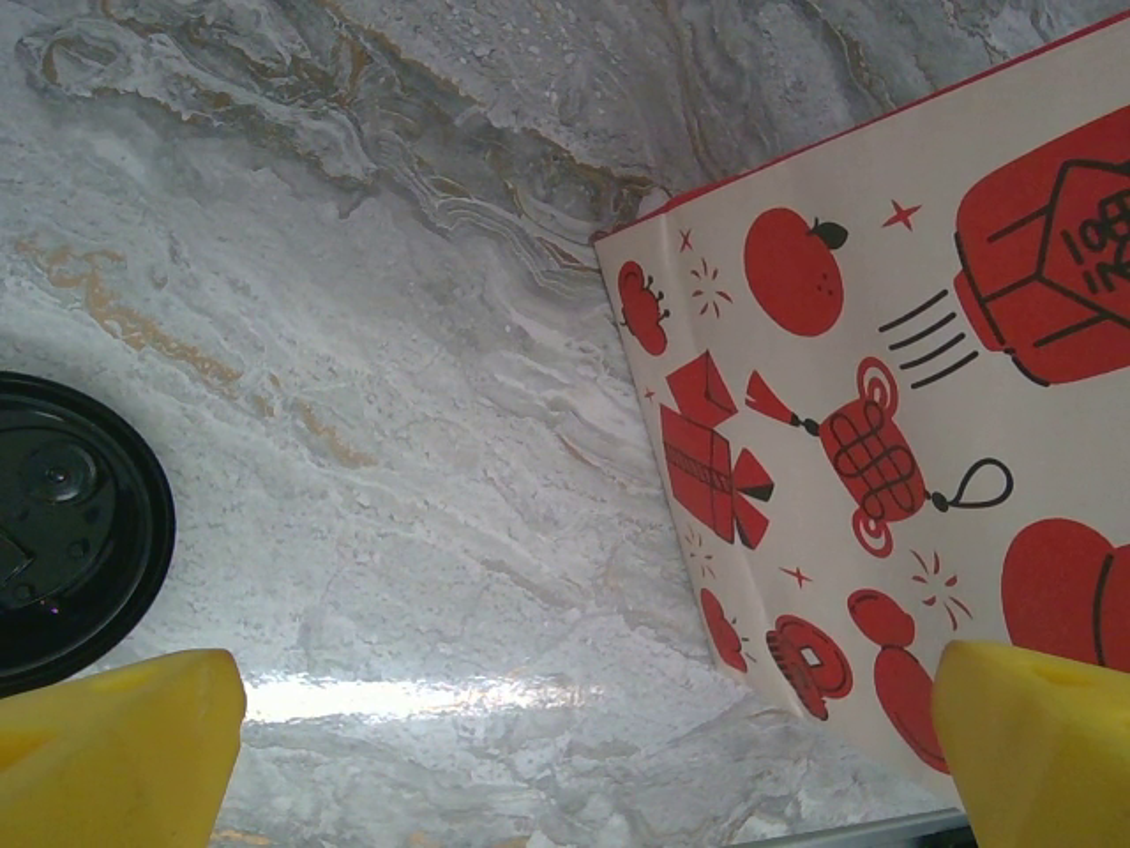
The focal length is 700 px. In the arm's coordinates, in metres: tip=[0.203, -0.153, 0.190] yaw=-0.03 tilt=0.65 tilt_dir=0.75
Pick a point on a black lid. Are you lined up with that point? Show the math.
Black lid: pixel (89, 529)
Spot straight below the gripper: (350, 518)
Error right in the picture ~ -0.079 m
Error up in the picture ~ 0.003 m
Picture right, in the arm's axes = (cos(yaw), sin(yaw)) = (cos(-0.03), sin(-0.03)) = (1.000, -0.030)
Picture up, in the arm's axes = (-sin(yaw), cos(yaw)) = (0.030, 1.000)
Move = error right * picture right + error up * picture up = -0.079 * (1.000, -0.030) + 0.003 * (0.030, 1.000) = (-0.079, 0.005) m
Goal = tip + move = (0.203, -0.153) + (-0.079, 0.005) = (0.124, -0.148) m
Length of the move = sqrt((-0.079)**2 + 0.005**2) = 0.079 m
Lined up (within 0.02 m)? 0.079 >= 0.02, so no
